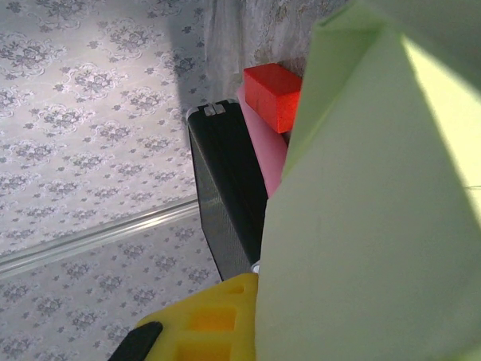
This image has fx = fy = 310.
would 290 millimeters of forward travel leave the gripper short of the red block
No.
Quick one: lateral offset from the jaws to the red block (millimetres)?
Maybe 12 millimeters right.
